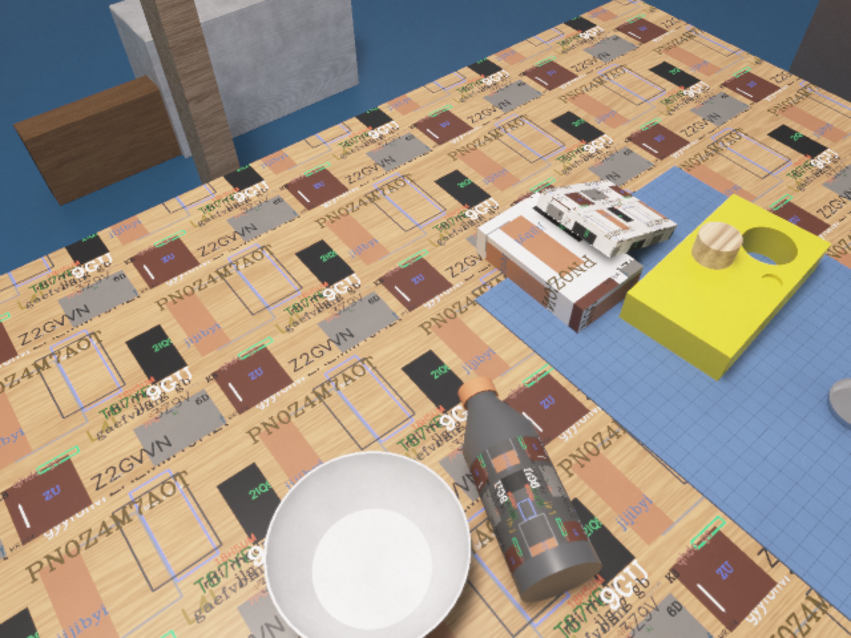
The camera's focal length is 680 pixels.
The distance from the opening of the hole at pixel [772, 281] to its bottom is 0.4 cm.
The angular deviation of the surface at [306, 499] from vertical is 28°.
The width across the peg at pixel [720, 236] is 3.9 cm.
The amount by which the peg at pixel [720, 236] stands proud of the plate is 2.4 cm.
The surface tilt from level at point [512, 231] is 0°.
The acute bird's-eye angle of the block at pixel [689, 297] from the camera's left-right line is 45°.
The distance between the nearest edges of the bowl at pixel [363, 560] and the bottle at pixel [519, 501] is 2.3 cm.
